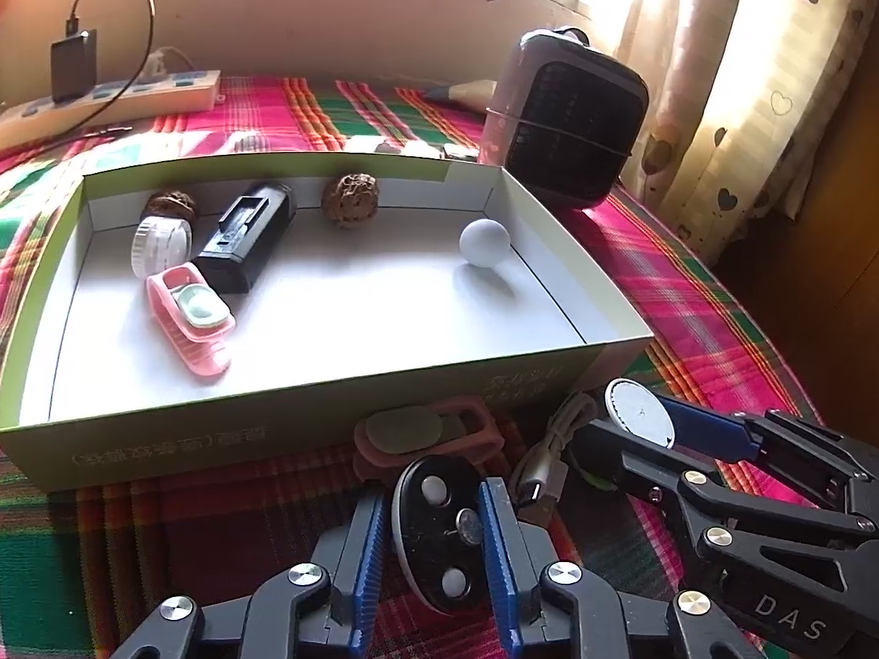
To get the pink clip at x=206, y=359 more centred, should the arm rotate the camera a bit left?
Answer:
yes
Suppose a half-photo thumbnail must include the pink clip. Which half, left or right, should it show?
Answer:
left
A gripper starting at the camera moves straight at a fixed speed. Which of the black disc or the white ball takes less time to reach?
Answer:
the black disc
